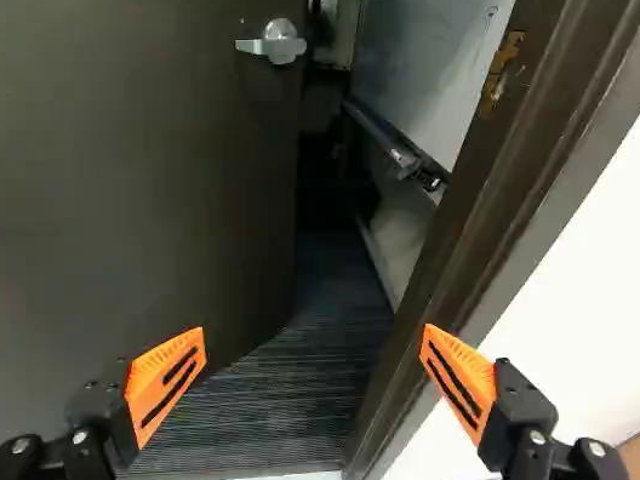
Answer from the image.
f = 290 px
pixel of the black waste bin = can't see any black waste bin
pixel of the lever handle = (275,44)
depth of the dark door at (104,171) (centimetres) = 52.4
